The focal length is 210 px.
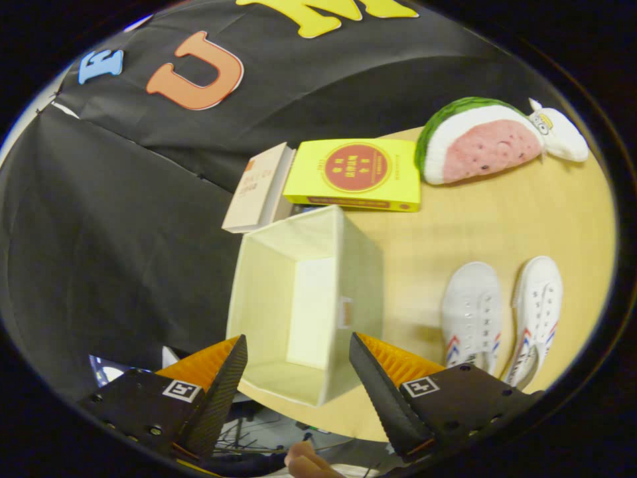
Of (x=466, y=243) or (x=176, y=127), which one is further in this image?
(x=176, y=127)

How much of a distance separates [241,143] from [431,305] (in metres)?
0.712

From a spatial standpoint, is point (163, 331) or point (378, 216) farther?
point (163, 331)

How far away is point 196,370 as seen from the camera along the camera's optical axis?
0.250ft

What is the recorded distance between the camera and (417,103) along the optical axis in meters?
0.386

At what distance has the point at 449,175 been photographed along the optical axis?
1.014ft

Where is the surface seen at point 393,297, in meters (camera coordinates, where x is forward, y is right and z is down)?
(0.333, 0.129, 0.111)

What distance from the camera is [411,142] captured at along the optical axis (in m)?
0.371

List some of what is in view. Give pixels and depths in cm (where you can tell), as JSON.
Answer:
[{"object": "beige book", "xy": [259, 189], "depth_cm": 48.1}, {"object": "small white soft toy", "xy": [560, 133]}, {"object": "counter", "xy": [454, 226], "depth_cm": 31.4}, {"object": "plush watermelon slice", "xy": [478, 143]}, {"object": "storage box", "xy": [304, 299], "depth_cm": 42.3}, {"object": "yellow book", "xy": [354, 176], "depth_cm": 38.0}]

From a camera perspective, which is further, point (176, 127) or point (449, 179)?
point (176, 127)

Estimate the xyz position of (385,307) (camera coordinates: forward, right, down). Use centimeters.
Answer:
(33.3, 11.6, 13.0)

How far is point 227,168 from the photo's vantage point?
713 millimetres

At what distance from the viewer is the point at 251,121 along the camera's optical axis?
1.708 ft

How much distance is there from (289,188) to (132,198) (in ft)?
2.253

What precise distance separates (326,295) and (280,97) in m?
0.569

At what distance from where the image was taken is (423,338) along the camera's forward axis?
0.272 metres

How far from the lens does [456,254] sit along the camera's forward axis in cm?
29.7

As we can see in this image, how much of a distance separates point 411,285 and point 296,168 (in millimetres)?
342
